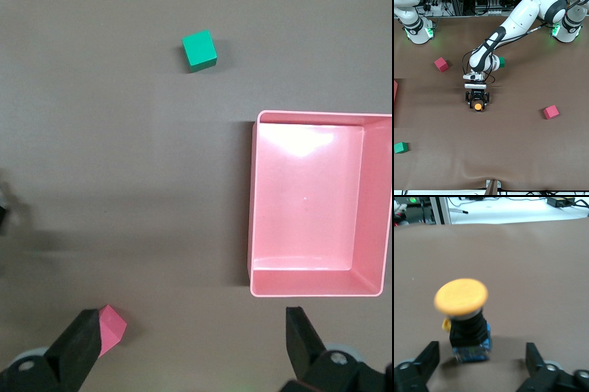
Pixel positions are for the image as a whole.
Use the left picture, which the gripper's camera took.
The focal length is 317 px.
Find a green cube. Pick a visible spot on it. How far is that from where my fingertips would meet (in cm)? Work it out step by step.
Where the fingertips would meet: at (193, 312), depth ≈ 16.4 cm
Green cube: at (198, 51), depth ≈ 54.0 cm
Ahead = object depth − fingertip depth = 54.0 − 16.4 = 37.6 cm
Right of the fingertips ≈ -1.6 cm
Down from the fingertips ≈ -31.1 cm
Total distance = √(ahead² + right² + down²) = √(37.6² + (-1.6)² + (-31.1)²) = 48.8 cm
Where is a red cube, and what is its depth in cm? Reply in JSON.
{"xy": [111, 327], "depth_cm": 61.1}
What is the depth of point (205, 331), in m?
0.671
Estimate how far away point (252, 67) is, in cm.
59.1
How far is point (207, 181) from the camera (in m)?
0.622
